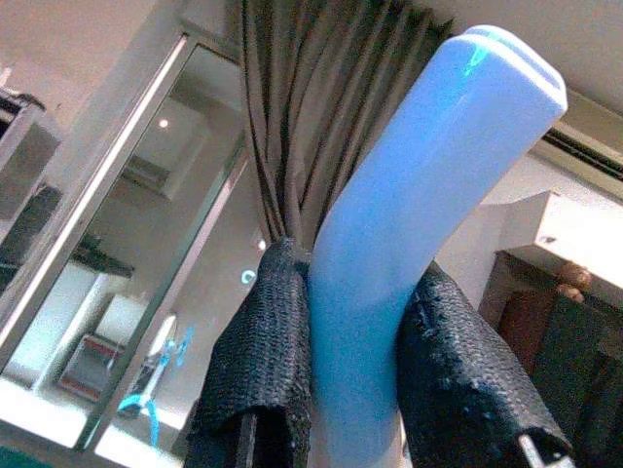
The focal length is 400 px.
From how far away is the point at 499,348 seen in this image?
6.1cm

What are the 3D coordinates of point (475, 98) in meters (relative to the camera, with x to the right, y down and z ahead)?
(0.026, -0.021, 0.063)

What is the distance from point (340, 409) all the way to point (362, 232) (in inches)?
1.38

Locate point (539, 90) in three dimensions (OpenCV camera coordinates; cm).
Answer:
(3.8, -2.3, 6.5)

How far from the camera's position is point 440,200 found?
0.221 ft

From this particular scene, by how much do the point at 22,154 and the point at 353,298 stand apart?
1.133 metres

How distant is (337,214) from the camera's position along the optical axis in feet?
0.236

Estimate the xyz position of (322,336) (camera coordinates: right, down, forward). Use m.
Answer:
(0.002, 0.020, 0.073)

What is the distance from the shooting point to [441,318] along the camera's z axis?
65mm

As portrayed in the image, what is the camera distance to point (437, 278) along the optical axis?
73 mm

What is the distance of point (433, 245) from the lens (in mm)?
70

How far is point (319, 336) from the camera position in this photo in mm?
73

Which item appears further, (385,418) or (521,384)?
(385,418)

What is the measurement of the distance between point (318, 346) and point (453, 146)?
0.140ft

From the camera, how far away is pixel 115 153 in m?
1.248

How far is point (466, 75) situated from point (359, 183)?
2.5 cm

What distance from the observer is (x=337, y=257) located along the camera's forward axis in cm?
7.0

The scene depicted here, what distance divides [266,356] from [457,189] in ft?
0.137

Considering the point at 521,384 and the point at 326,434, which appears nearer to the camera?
the point at 521,384
